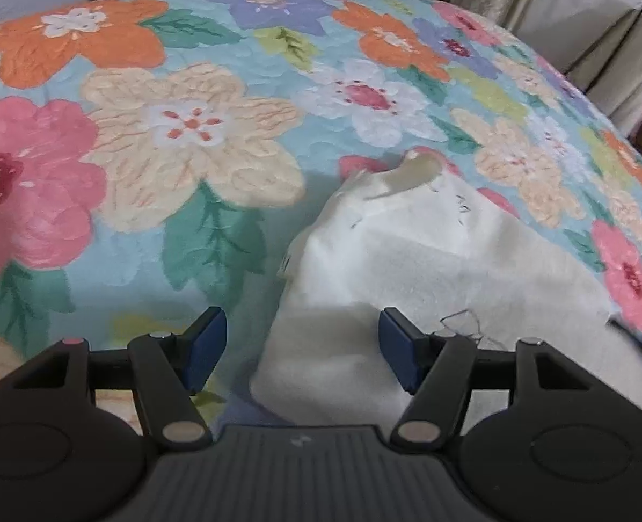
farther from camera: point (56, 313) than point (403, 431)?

Yep.

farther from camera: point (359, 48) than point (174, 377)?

Yep.

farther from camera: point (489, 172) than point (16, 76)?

Yep.

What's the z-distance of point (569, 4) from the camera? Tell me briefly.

Depth: 104.1 centimetres.

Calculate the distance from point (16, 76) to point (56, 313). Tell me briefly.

The distance is about 19.5 centimetres.

